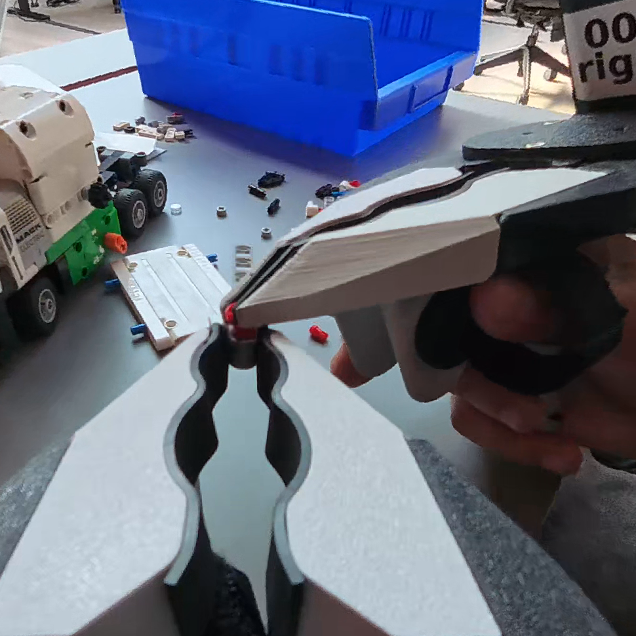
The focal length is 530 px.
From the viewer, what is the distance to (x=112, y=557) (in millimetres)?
66

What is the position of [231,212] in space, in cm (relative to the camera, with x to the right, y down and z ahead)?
(-7.0, -7.1, 39.7)

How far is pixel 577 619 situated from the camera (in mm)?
67

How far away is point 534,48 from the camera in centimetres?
330.2

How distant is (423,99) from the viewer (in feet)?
1.737

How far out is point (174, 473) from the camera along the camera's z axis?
0.271ft

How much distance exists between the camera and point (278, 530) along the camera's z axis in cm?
7.4

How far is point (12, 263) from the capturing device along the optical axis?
232mm

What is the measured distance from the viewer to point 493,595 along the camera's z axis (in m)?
0.069

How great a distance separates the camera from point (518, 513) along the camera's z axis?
21.4cm
